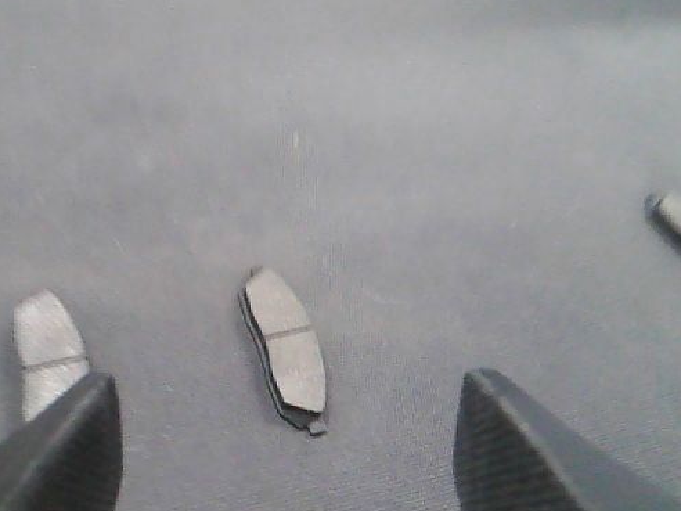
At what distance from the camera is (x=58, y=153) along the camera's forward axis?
47.8 cm

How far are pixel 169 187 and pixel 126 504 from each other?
223mm

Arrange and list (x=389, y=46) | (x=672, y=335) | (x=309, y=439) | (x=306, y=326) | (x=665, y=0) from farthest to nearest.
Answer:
(x=665, y=0) > (x=389, y=46) > (x=672, y=335) > (x=306, y=326) > (x=309, y=439)

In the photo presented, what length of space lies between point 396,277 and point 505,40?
1.155 ft

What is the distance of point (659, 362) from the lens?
486mm

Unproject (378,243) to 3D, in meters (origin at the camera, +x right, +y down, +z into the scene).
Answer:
(0.027, -0.009, 0.495)

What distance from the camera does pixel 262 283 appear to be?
0.433m

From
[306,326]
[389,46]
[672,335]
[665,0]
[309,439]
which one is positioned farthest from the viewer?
[665,0]

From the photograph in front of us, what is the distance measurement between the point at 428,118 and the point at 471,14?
0.193 m

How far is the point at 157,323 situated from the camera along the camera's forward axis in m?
0.411

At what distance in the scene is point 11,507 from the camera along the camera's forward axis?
78 millimetres

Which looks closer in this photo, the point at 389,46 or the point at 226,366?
the point at 226,366

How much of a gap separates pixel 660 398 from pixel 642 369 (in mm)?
21

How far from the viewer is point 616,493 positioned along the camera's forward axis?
0.085 meters

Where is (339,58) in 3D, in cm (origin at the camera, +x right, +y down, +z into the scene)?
(-0.1, -18.0, 62.6)

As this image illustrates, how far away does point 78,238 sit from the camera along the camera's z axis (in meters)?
0.435

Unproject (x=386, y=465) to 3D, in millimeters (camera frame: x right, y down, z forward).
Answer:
(26, 119, 391)

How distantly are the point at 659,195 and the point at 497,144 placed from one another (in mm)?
141

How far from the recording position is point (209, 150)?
1.687 ft

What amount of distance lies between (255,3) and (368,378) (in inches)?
15.94

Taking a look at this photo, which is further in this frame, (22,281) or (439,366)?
(439,366)

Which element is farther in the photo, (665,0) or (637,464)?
(665,0)

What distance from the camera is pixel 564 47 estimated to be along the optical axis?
2.369ft
